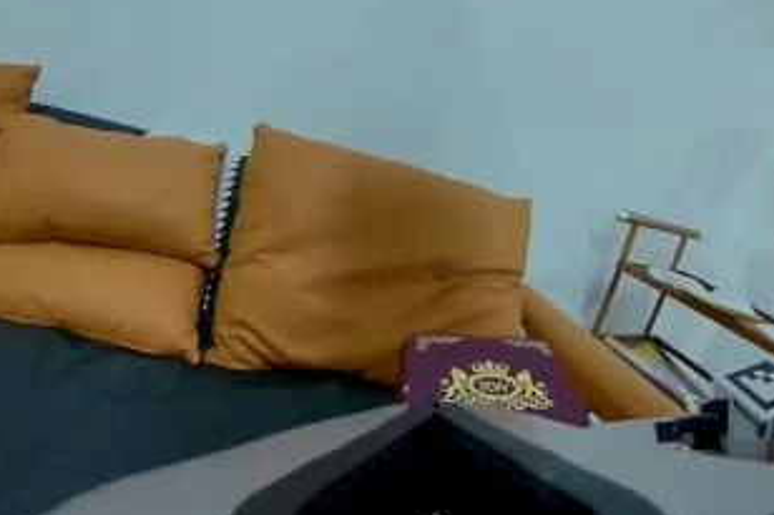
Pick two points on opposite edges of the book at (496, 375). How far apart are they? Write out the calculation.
Actual span ≈ 16.4 cm
Edges: (402, 362), (574, 386)
Apparent span = √((574 − 402)² + (386 − 362)²) = 174 px
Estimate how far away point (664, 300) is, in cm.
105.6
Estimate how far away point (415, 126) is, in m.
0.783
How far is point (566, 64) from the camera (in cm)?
85.2
